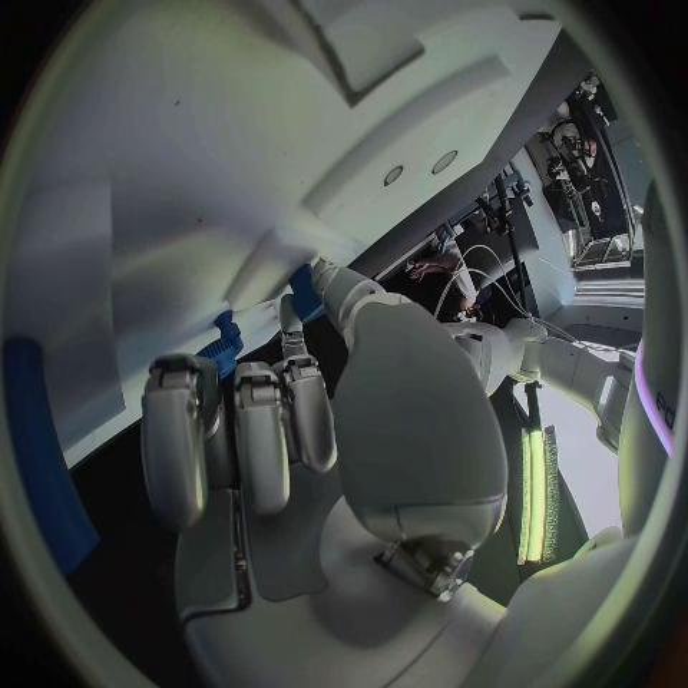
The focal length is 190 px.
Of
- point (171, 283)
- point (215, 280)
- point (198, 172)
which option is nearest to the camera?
point (198, 172)

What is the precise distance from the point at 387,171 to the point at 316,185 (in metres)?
0.038

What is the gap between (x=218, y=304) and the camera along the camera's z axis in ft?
0.345

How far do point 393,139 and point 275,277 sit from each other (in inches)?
3.47

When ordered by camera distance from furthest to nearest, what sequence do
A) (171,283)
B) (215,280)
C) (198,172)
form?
(215,280)
(171,283)
(198,172)

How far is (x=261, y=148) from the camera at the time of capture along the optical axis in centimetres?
4.3

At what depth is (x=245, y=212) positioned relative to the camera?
0.062 meters

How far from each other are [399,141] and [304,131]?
4.2cm

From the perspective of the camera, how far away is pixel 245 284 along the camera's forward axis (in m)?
0.098

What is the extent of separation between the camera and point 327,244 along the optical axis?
0.129 m

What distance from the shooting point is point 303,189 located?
0.072 m

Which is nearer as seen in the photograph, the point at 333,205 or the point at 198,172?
the point at 198,172

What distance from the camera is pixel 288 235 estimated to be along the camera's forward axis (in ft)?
0.292

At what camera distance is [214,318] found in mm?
116

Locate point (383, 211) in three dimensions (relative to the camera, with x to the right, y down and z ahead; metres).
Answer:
(0.034, -0.079, 0.131)

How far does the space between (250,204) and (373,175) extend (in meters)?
0.057

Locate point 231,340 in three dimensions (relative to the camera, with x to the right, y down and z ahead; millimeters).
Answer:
(-76, -1, 125)

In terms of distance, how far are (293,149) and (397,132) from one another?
0.146ft

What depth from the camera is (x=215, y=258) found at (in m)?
0.071

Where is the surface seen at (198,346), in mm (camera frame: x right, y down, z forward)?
(-112, 2, 130)

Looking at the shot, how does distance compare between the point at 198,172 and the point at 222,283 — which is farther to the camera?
the point at 222,283

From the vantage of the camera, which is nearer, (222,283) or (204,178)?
(204,178)
